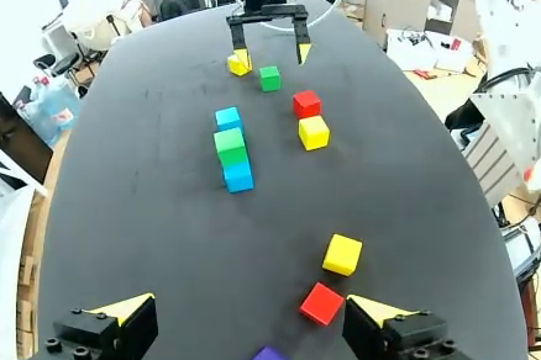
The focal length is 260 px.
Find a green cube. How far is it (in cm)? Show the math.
Position in the image: (230, 143)
Endpoints: (226, 131), (235, 165)
Size in pixels = sqrt((235 - 226)**2 + (165 - 131)**2) = 35 px
Physical size ~ 4.1 cm
Distance = focal length * physical size / size in pixels = 260 * 4.1 / 35 = 30.5 cm
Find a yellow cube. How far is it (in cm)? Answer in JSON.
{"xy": [342, 254], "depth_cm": 23.8}
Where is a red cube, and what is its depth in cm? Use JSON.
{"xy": [324, 302], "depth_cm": 22.0}
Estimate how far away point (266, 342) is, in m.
0.235
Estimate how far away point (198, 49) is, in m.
0.508
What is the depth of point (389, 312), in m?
0.084
